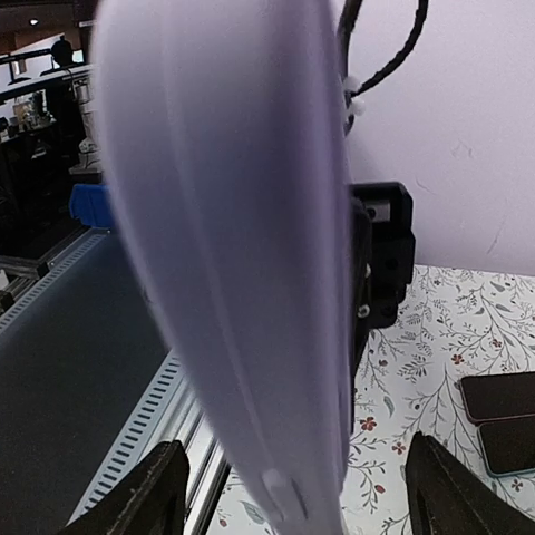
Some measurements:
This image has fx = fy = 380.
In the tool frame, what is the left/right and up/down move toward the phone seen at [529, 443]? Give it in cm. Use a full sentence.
The sideways and vertical offset from the gripper's axis to the phone seen at [529, 443] is 26.9 cm to the right and 23.8 cm down.
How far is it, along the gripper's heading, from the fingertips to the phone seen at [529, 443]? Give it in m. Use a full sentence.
Counting only the direction the gripper points, the phone seen at [529, 443] is ahead of the jaw tips by 0.157 m.
